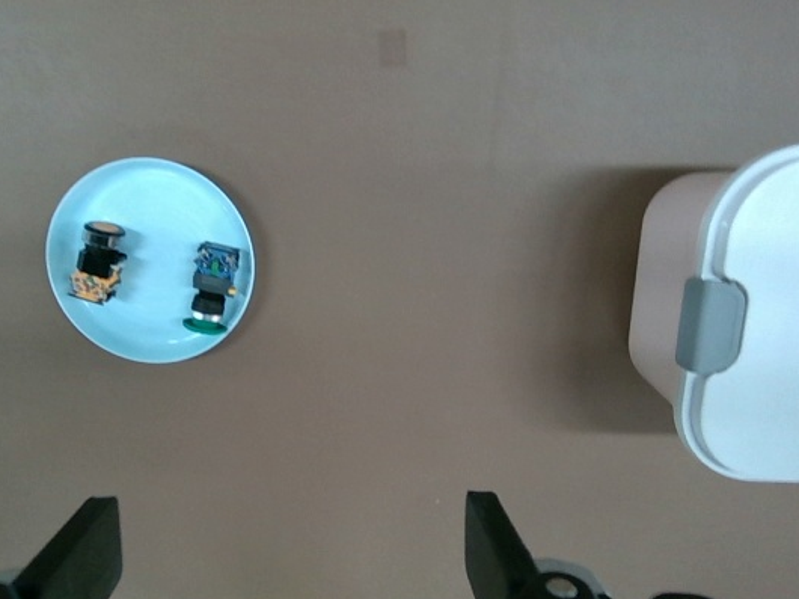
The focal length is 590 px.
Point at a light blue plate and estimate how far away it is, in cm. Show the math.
Position in the image: (169, 208)
Edge pixels: (80, 330), (219, 191)
Apparent span = √((219 − 80)² + (330 − 191)²) = 197 px
True span ≈ 18.4 cm
Distance = focal length × true span / apparent span = 590 × 18.4 / 197 = 55.1 cm
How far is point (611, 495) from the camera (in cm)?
58.5
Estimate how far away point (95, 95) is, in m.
0.51
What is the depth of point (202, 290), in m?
0.52
